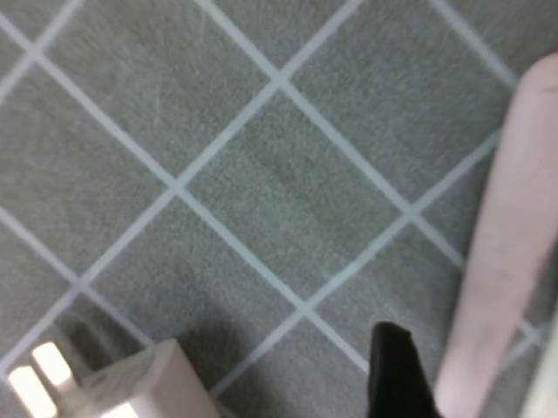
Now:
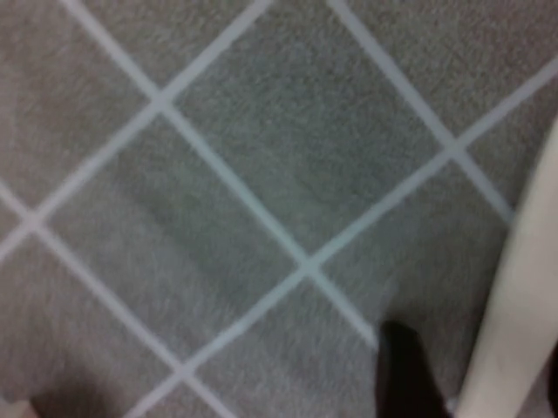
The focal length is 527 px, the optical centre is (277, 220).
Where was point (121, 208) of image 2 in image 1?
[250, 172]
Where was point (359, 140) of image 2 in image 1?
[450, 101]
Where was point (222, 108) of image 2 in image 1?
[331, 81]
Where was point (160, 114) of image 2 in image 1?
[279, 90]
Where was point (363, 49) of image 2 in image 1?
[451, 22]
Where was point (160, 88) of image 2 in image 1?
[279, 68]
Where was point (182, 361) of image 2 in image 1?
[304, 299]
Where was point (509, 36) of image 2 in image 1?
out of view
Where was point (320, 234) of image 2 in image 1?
[419, 184]
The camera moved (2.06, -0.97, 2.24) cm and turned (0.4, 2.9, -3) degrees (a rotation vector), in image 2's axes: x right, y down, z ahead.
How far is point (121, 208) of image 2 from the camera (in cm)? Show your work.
Match in image 1: (250, 172)
Lens distortion: small
Without the rotation = (250, 172) rotated by (-0.4, -2.9, 3) degrees = (226, 173)
Disparity in x = 226 - 121 = 105 px
Pixels from centre = 226 - 277 = -51 px
Depth = (focal length · move right - pixels from centre · move ahead) / disparity = (527 · 2.06 - (-51) · 2.24) / 105 = (1085.62 - (-114.24)) / 105 = 1199.86 / 105 = 11.4 cm
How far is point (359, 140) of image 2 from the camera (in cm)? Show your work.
Match in image 1: (450, 101)
Lens distortion: small
Without the rotation = (450, 101) rotated by (-0.4, -2.9, 3) degrees = (426, 115)
Disparity in x = 426 - 359 = 67 px
Pixels from centre = 426 - 277 = 149 px
Depth = (focal length · move right - pixels from centre · move ahead) / disparity = (527 · 2.06 - 149 · 2.24) / 67 = (1085.62 - 333.76) / 67 = 751.86 / 67 = 11.2 cm
